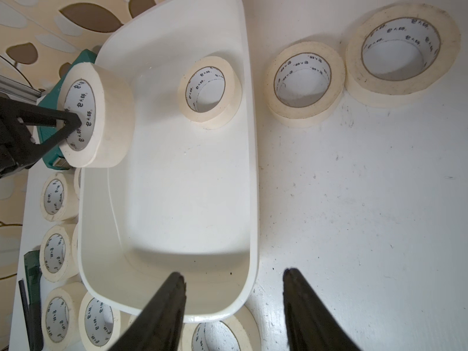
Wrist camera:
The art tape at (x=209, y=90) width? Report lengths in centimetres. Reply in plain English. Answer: Close to 12 cm.
